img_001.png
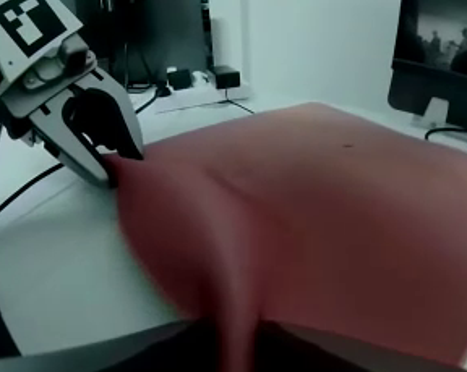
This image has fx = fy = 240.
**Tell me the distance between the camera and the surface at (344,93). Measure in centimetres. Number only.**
52.2

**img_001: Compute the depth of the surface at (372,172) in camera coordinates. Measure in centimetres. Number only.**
23.7

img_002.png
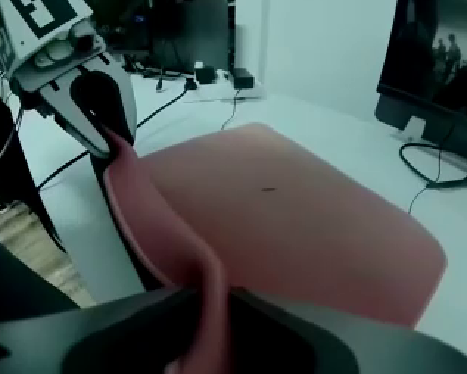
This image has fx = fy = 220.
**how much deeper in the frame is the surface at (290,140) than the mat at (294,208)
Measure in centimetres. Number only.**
15.5

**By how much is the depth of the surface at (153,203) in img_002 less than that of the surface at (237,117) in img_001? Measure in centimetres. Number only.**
31.2

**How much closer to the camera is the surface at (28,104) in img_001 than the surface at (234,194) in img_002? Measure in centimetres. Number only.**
10.1

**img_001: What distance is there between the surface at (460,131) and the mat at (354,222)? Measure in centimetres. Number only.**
38.8

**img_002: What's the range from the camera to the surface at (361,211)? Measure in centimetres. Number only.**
27.5

